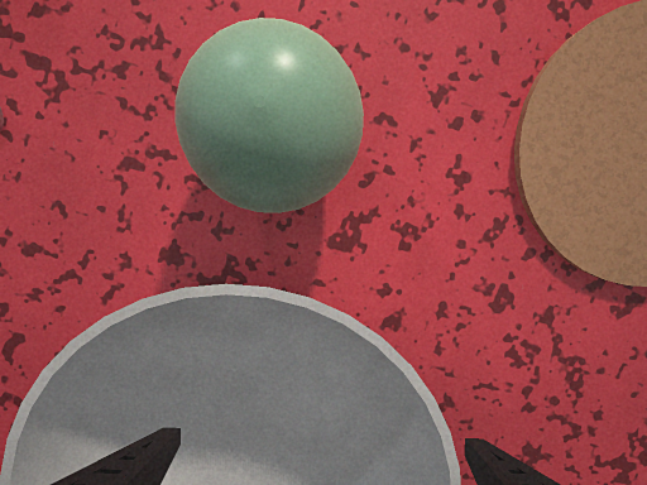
Which of the two, the ball at pixel (269, 115) or the surface at (504, 57), is further from the camera? Answer in a sentence. Checking the ball at pixel (269, 115) against the surface at (504, 57), the farther from the camera turns out to be the surface at (504, 57).
If I'm looking through this camera, how far away is the surface at (504, 222)? A rough figure will do. Tell me briefly. The depth at the surface at (504, 222) is 6 in.
Looking at this photo, is the surface at (214, 102) farther from the camera than the surface at (556, 403)? No
In the actual world, the surface at (346, 178) is how far from the ball at pixel (269, 115)? A rough figure will do. Answer in a sentence. The vector from the surface at (346, 178) to the ball at pixel (269, 115) has a length of 2 in.
What's the camera's distance to the bowl at pixel (234, 397)? A rough figure will do. Answer in a sentence. From the look of it, the bowl at pixel (234, 397) is 6 in from the camera.
